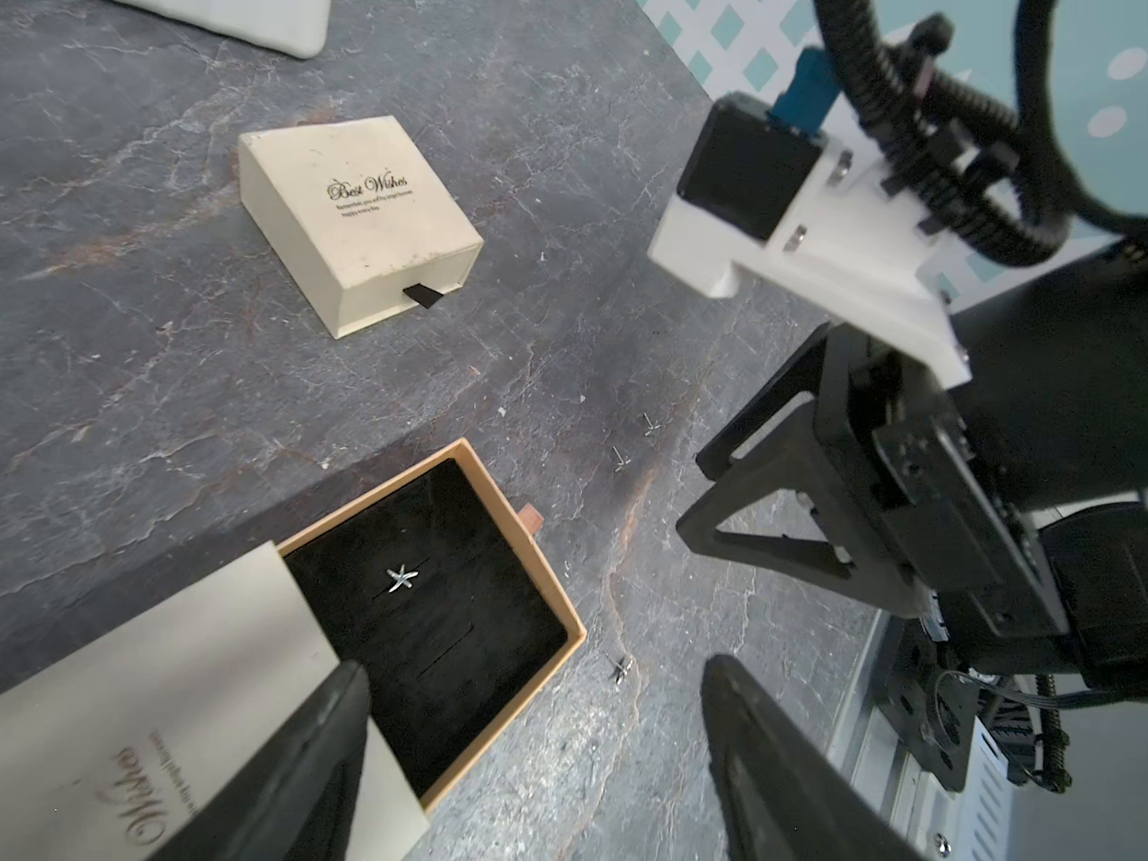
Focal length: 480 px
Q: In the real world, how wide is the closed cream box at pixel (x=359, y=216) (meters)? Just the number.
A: 0.084
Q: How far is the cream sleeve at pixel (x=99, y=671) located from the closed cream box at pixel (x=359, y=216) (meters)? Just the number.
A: 0.172
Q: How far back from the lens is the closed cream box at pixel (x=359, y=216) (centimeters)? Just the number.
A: 21.1
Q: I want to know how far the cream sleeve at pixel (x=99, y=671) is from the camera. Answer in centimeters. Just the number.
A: 11.9
